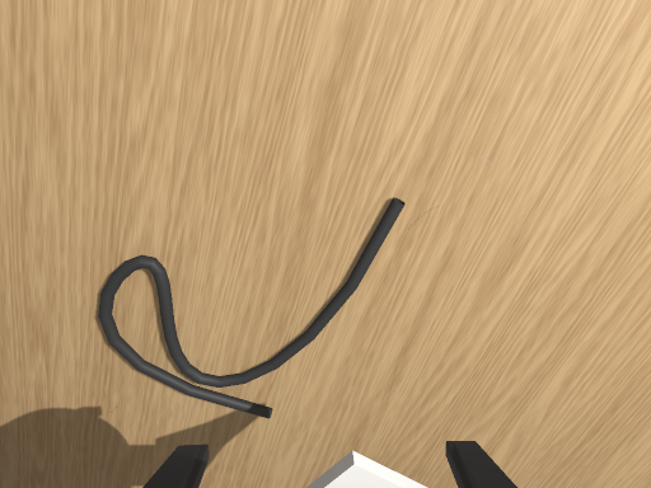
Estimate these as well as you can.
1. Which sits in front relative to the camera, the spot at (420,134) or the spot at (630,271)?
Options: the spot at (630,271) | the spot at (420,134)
the spot at (420,134)
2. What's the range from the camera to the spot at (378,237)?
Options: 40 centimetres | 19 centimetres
19 centimetres
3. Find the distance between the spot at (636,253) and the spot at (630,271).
1 centimetre
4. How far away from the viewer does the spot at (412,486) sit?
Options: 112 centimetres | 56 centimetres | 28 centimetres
28 centimetres
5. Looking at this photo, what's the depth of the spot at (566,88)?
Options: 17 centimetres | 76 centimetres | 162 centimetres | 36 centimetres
17 centimetres
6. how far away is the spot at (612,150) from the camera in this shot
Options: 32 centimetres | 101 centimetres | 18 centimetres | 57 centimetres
18 centimetres
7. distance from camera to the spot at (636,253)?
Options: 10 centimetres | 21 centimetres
21 centimetres
